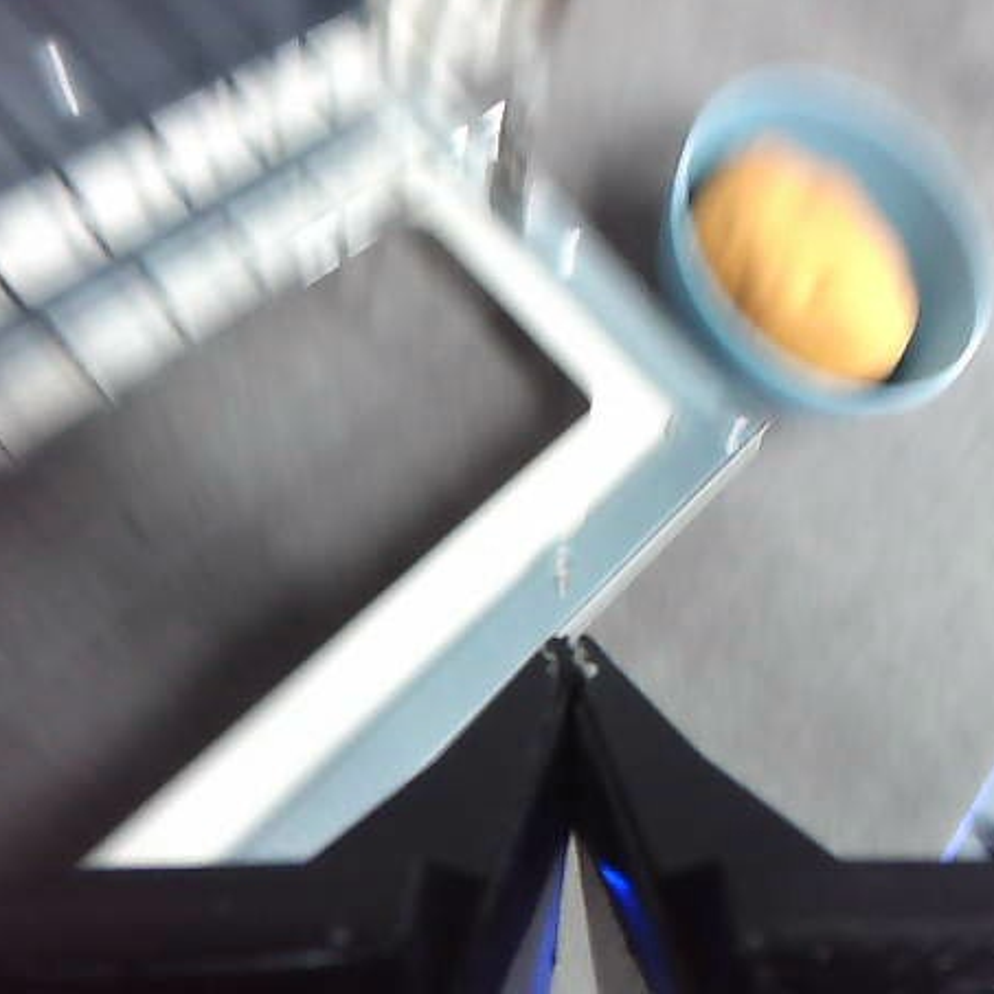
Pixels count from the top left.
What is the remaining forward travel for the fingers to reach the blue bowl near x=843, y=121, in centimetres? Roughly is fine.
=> 29 centimetres.
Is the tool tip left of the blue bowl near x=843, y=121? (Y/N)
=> Y.
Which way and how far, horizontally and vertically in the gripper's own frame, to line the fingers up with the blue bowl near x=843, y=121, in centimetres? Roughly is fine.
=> Right 10 centimetres, up 6 centimetres.
